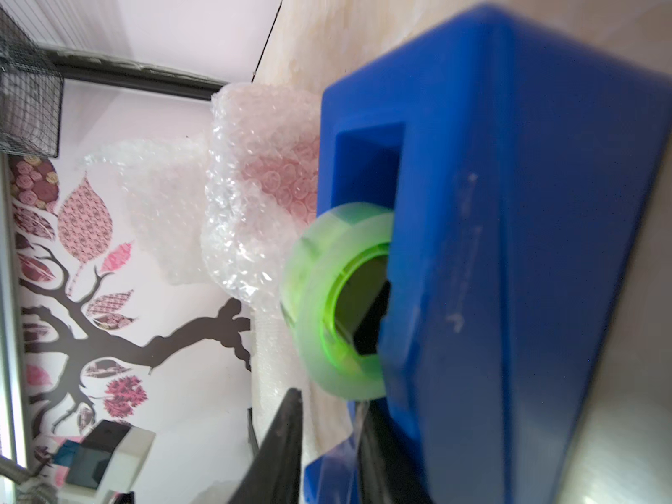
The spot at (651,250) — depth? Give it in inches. About 3 in.
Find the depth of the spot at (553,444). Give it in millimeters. Roughly 84 mm.
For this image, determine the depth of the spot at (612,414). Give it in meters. About 0.08 m from the camera.
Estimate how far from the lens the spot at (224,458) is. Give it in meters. Looks like 0.73 m.
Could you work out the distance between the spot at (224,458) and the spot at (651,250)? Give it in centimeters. They're about 90 cm apart.
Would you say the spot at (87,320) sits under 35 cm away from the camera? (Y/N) N
